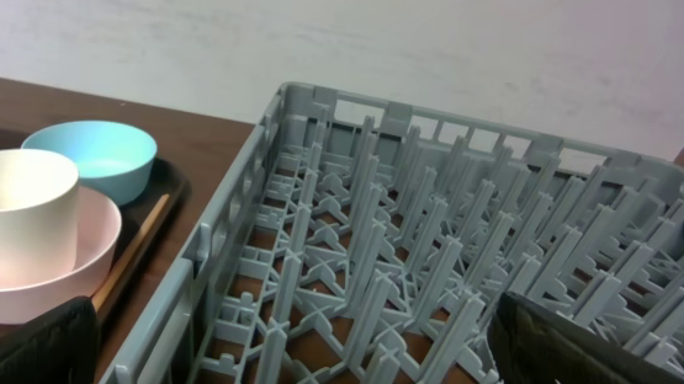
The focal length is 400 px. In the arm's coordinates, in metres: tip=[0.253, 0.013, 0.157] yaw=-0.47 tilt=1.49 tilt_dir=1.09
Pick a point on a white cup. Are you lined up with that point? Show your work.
White cup: at (10, 216)
Spot straight below the gripper: below the picture
Gap right in the picture ≈ -0.151 m
Gap up in the picture ≈ 0.122 m
Picture right, in the arm's axes = (cos(yaw), sin(yaw)) = (cos(-0.47), sin(-0.47)) = (0.892, -0.453)
Picture up, in the arm's axes = (-sin(yaw), cos(yaw)) = (0.453, 0.892)
Move = gap right · picture right + gap up · picture up = -0.151 · (0.892, -0.453) + 0.122 · (0.453, 0.892) = (-0.079, 0.177) m
Target = tip + move = (0.253, 0.013) + (-0.079, 0.177) = (0.174, 0.190) m
Length of the move = √((-0.079)² + 0.177²) = 0.194 m
Lined up (within 0.02 m)? 0.194 ≥ 0.02, so no
